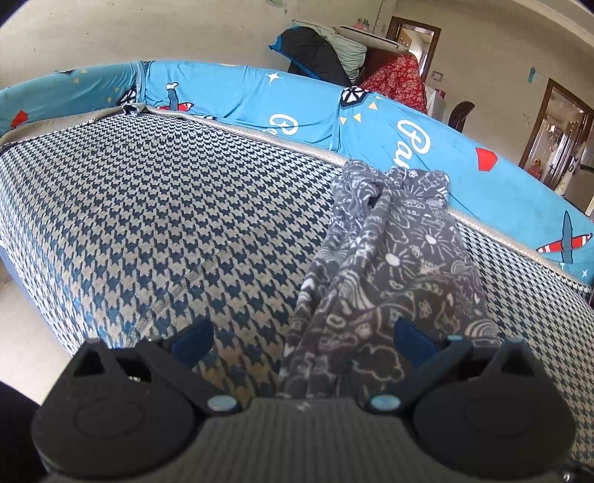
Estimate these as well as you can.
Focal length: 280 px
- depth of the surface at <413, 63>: 112 cm
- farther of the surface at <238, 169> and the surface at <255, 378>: The surface at <238, 169>
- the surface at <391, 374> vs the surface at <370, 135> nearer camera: The surface at <391, 374>
